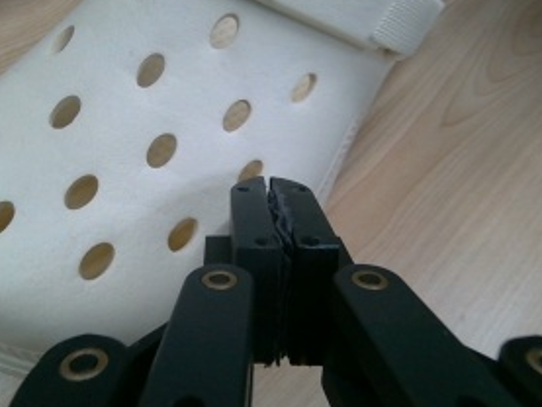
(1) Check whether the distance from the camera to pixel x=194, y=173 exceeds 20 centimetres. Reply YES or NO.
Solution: NO.
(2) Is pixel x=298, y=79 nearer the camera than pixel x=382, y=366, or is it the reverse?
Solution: pixel x=382, y=366
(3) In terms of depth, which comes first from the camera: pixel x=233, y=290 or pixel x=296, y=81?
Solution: pixel x=233, y=290
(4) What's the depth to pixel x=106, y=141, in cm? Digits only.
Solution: 11.9
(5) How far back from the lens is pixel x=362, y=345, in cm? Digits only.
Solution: 6.5
